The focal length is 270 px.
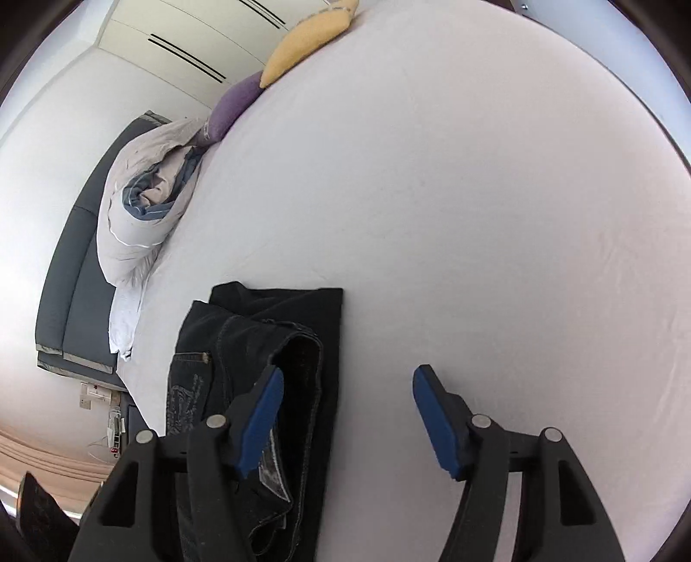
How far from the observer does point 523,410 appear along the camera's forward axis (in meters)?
0.102

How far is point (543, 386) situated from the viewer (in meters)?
0.100

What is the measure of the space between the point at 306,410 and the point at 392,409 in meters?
0.052

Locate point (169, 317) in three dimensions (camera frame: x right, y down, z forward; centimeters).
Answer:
(-39.3, 5.2, 50.0)

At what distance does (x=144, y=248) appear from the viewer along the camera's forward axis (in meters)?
0.749

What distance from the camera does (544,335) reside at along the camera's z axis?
0.351ft

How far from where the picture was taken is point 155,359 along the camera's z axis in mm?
521

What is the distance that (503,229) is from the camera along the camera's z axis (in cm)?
13.6

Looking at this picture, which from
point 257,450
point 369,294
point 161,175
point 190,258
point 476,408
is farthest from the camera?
point 161,175

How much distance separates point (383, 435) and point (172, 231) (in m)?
0.986

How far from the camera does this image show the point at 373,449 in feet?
0.464

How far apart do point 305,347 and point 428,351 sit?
0.076 m

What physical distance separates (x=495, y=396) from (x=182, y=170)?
3.852 feet

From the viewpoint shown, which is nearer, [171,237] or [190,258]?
[190,258]

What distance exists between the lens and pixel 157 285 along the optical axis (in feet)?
2.298

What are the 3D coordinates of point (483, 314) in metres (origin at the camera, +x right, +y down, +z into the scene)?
(0.074, 0.011, 0.131)

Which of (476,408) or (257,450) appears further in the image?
(476,408)
